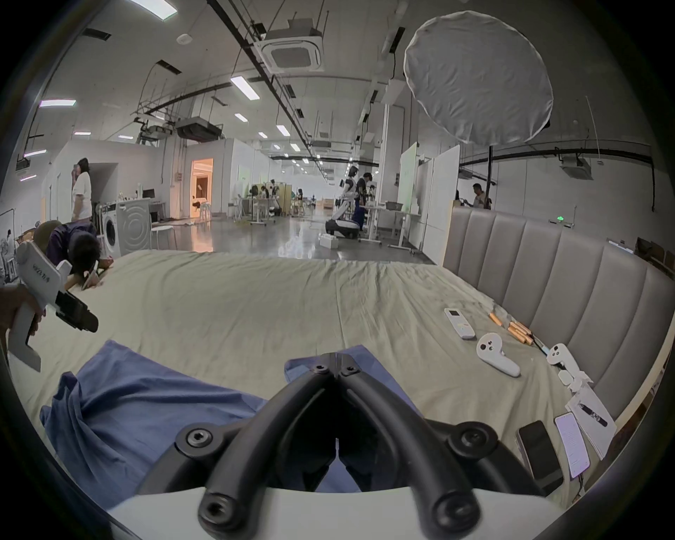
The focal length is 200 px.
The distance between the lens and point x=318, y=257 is 9.1 feet.
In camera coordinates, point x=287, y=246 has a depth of 10.8 feet.
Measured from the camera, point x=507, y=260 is 1.8 feet away.
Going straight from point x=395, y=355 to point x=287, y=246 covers 10.2 feet.
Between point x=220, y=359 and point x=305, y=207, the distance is 22.3 feet.
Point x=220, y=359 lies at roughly 1.0 feet from the camera.
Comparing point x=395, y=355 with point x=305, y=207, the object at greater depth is point x=305, y=207.
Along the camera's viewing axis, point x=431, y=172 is 9.7 feet out.
